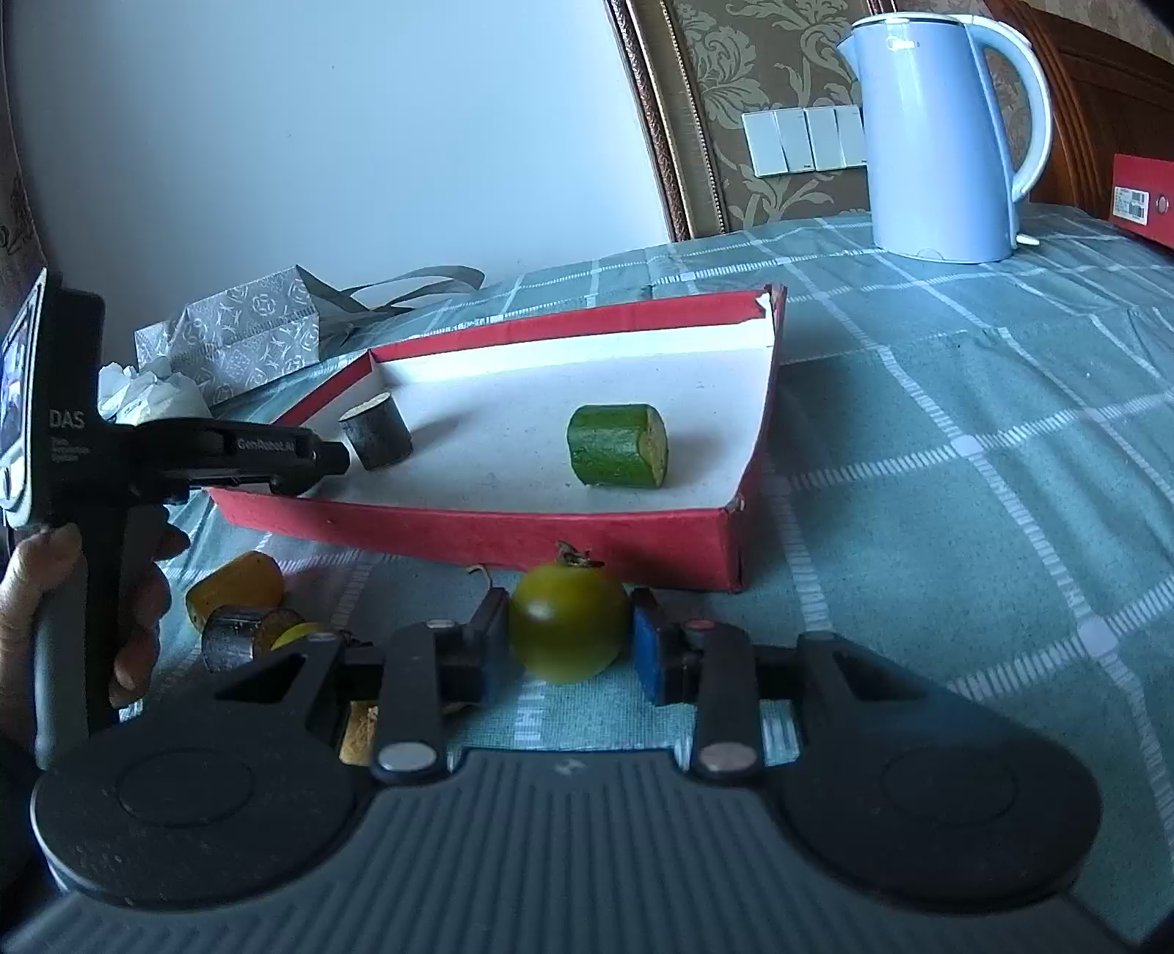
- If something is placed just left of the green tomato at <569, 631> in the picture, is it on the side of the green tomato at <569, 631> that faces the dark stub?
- Yes
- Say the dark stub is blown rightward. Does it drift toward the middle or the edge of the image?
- The middle
